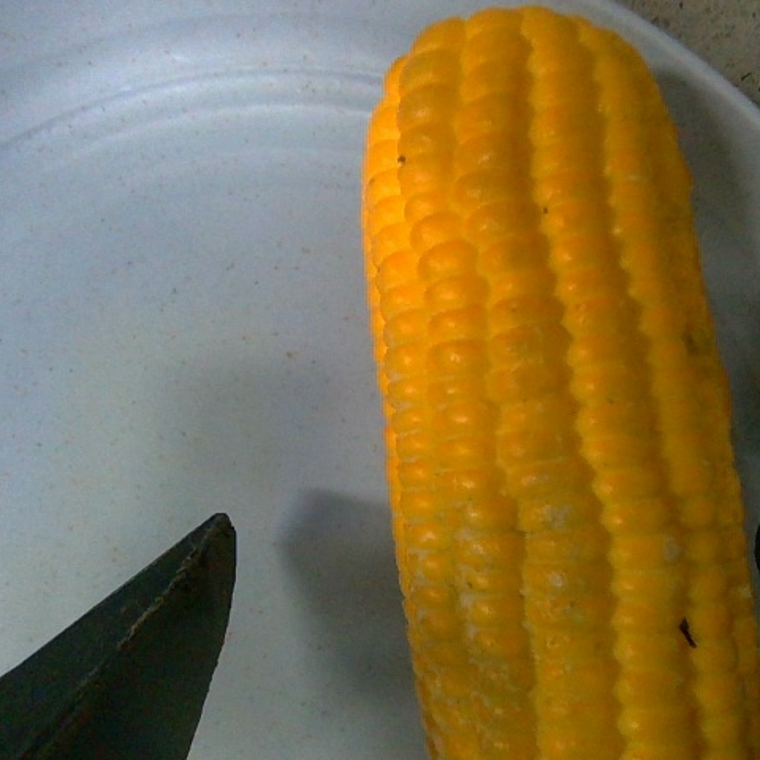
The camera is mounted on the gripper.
When the plate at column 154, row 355 and the corn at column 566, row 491 are compared by distance to the fingertips, the closer is the corn.
